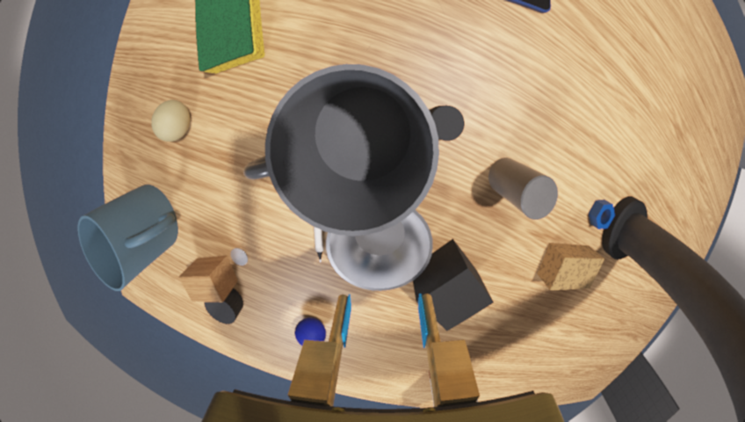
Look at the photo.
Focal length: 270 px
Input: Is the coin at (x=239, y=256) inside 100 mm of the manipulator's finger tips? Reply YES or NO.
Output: NO
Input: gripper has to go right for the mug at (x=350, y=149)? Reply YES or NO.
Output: NO
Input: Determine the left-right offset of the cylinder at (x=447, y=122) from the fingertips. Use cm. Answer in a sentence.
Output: Laterally, the cylinder at (x=447, y=122) lies away from the gripper tips by 5.0 cm to the right.
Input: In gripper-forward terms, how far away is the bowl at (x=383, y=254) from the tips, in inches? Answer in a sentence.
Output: In the pointing direction, the distance still to close between the jaws and the bowl at (x=383, y=254) is 4.3 in.
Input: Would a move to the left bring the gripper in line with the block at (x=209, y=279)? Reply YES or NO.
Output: YES
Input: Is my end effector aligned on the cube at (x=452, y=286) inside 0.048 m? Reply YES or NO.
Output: NO
